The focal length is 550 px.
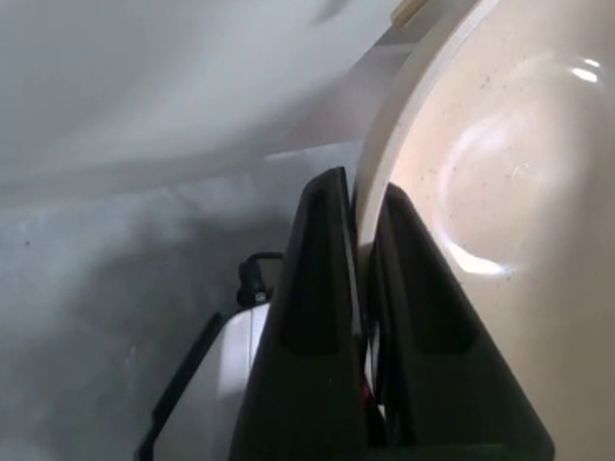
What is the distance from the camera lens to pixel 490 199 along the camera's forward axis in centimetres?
18.3

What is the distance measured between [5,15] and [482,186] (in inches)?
8.68

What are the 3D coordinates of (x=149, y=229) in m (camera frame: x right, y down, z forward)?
(-0.218, -0.001, 0.757)

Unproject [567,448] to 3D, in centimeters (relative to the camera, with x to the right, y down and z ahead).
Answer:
(8.4, 7.0, 17.4)

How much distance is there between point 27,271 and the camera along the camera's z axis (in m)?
0.697

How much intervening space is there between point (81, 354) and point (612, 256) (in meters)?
0.677

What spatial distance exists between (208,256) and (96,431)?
27.0 cm

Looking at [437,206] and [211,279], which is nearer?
[437,206]

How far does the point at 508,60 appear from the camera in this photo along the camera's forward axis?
15.8 cm

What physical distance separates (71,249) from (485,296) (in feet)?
2.120

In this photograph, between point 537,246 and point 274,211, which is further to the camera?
point 274,211

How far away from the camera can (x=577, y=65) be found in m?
0.166

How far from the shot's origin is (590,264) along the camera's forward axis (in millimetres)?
194

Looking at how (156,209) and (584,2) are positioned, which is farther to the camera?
(156,209)

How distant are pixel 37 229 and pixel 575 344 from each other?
2.228 feet

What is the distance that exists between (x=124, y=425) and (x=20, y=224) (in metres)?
0.295

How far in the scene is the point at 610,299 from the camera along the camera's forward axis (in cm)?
19.3

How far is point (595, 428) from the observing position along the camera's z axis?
180 mm

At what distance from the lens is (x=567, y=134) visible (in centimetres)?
17.9

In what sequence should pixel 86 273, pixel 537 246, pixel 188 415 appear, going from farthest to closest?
pixel 86 273
pixel 188 415
pixel 537 246

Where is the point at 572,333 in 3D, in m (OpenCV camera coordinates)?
(0.095, 0.037, 0.194)

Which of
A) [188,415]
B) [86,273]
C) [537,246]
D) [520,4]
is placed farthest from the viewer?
[86,273]

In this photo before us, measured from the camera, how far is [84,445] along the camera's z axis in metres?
0.709
